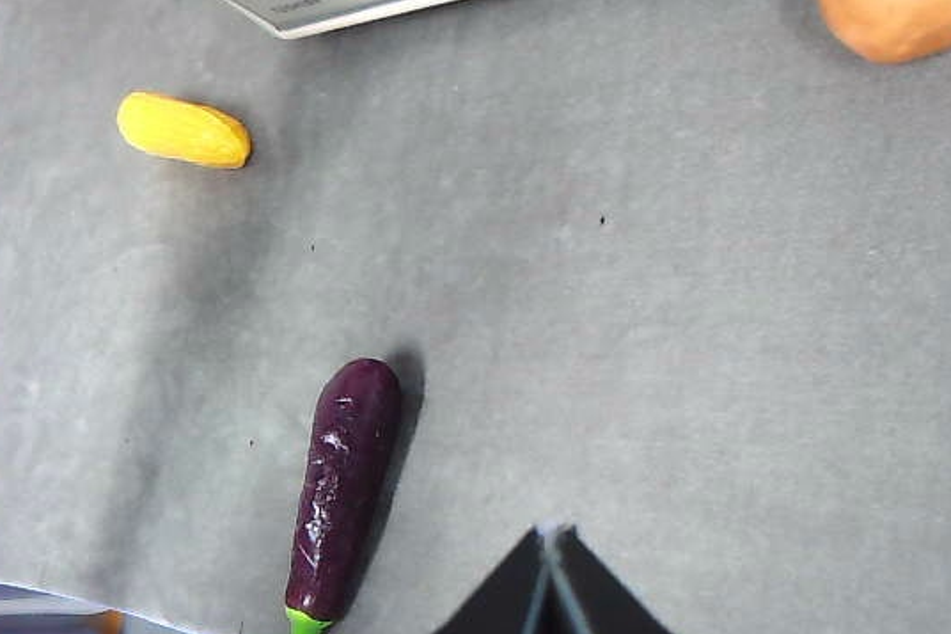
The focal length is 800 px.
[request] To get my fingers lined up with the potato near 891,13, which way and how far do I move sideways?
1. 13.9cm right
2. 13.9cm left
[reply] 1.
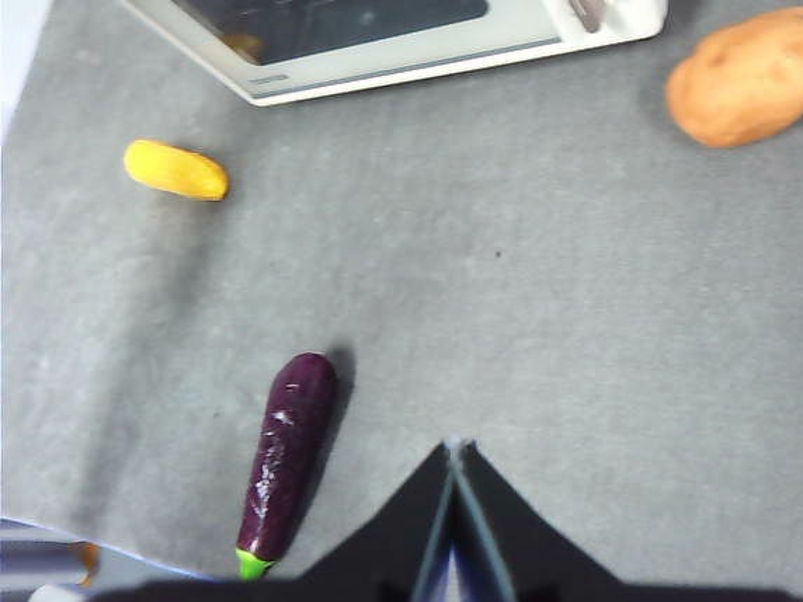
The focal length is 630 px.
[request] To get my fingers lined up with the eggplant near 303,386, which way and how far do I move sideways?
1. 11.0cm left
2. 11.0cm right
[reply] 1.
